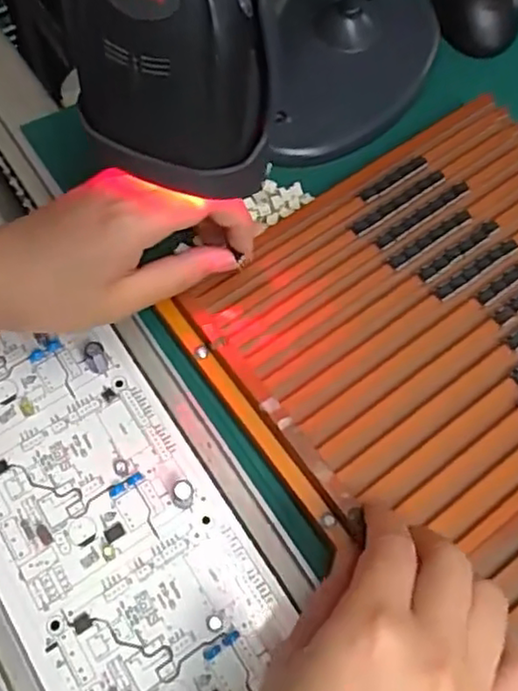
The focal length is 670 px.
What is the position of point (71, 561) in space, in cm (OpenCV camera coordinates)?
(-9.1, 10.3, 32.8)

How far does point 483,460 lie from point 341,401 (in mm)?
70

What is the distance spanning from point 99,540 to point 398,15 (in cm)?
38.8

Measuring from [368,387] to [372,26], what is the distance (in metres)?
0.260

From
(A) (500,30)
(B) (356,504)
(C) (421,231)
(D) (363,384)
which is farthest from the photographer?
(A) (500,30)

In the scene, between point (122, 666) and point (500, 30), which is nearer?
point (122, 666)

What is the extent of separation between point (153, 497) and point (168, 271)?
0.381 ft

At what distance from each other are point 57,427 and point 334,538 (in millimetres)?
151

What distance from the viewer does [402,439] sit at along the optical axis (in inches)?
12.92

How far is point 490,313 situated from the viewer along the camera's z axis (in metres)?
0.359

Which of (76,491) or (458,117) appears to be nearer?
(76,491)

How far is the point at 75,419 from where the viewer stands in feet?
1.160

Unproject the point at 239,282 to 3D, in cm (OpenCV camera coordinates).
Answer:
(-1.1, -3.4, 35.2)

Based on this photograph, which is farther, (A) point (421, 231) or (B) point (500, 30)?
(B) point (500, 30)

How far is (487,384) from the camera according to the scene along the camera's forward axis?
344 millimetres

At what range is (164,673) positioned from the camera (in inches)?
12.42

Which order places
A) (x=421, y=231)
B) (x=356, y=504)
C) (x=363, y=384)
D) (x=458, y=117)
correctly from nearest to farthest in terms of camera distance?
(x=356, y=504), (x=363, y=384), (x=421, y=231), (x=458, y=117)

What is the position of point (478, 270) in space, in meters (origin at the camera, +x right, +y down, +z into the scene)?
(0.116, -0.042, 0.366)

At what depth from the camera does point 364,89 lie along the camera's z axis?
42.8 centimetres

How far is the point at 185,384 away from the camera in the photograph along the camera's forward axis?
35.0 centimetres

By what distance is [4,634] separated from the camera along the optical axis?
31.0 cm

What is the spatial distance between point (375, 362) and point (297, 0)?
0.270 metres

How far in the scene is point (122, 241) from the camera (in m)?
0.278
